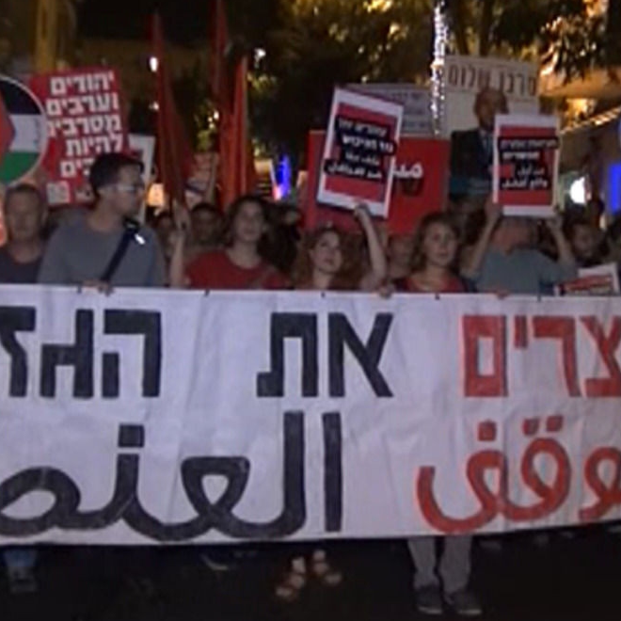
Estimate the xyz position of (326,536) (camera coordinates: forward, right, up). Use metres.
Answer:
(6.97, 0.07, -0.90)

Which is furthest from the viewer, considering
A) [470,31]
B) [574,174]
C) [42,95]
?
[574,174]

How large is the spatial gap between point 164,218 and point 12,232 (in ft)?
7.05

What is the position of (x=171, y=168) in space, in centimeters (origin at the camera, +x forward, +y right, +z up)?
(990, -79, 80)

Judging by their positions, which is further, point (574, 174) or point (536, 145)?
point (574, 174)

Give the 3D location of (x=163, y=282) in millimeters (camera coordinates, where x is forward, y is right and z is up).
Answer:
(7311, -616, 116)

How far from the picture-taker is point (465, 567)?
7.32 m

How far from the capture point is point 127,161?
23.4 ft

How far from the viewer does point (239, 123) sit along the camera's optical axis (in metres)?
10.5

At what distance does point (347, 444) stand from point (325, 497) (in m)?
0.23

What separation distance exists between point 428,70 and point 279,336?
1692cm

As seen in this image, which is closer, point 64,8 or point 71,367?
point 71,367

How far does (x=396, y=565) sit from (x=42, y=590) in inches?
67.2

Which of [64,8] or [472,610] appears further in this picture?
[64,8]

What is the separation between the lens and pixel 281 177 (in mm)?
29564

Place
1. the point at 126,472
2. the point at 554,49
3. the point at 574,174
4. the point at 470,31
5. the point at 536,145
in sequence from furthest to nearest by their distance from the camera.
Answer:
the point at 574,174 → the point at 470,31 → the point at 554,49 → the point at 536,145 → the point at 126,472

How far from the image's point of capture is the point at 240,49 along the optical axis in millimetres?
23469

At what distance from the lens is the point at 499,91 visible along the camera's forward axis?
1141 cm

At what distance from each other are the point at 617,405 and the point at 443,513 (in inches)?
37.3

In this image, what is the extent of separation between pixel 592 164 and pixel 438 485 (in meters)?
12.8

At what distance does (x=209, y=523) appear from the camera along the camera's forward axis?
685 centimetres

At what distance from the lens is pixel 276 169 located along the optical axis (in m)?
31.9

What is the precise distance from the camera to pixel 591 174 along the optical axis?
739 inches
